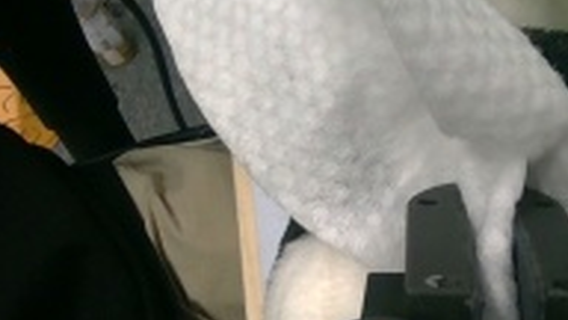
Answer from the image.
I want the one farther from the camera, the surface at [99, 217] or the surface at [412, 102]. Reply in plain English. The surface at [99, 217], it's more distant.
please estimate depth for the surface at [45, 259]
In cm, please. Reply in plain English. About 32.9 cm from the camera.
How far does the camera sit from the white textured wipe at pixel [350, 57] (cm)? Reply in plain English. Its depth is about 10.6 cm.
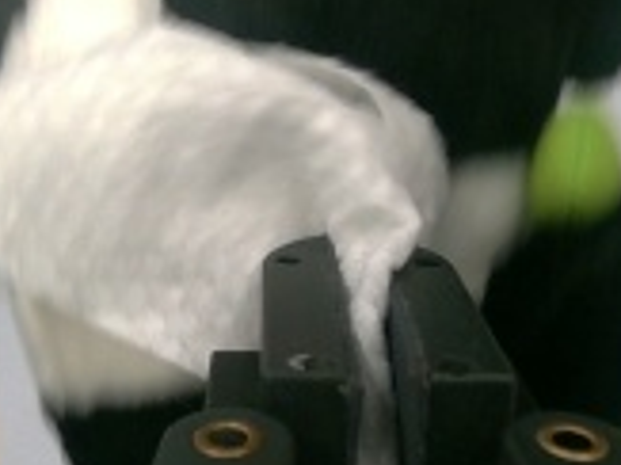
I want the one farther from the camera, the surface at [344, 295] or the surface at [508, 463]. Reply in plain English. The surface at [344, 295], it's more distant.
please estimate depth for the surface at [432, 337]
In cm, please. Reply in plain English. About 8.0 cm from the camera.
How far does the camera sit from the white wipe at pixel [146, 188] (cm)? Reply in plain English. Its depth is about 10.4 cm.
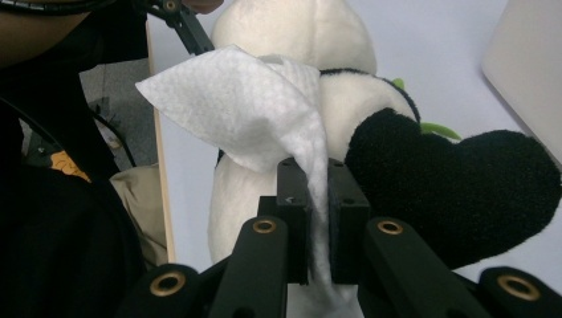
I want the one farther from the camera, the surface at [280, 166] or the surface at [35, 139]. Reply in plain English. The surface at [35, 139], it's more distant.
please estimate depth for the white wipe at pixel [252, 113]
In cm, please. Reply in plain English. About 9.8 cm from the camera.
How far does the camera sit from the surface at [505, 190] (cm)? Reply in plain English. Its depth is about 10.8 cm.
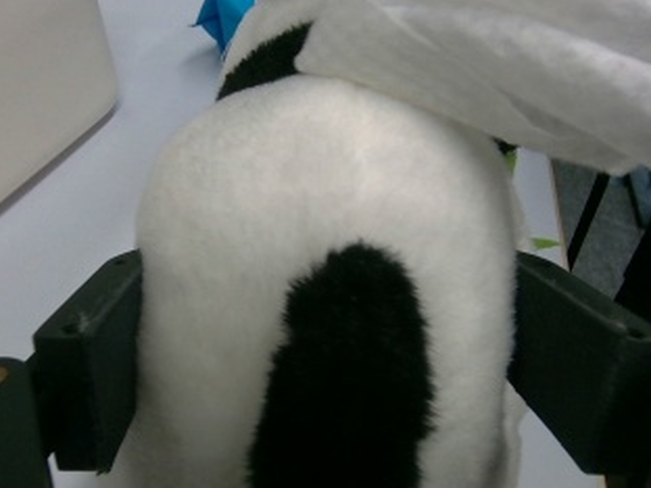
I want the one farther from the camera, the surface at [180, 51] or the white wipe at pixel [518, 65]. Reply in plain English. The surface at [180, 51], it's more distant.
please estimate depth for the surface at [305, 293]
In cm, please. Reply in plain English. About 7.4 cm from the camera.
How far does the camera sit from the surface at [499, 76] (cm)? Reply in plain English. Its depth is about 8.8 cm.
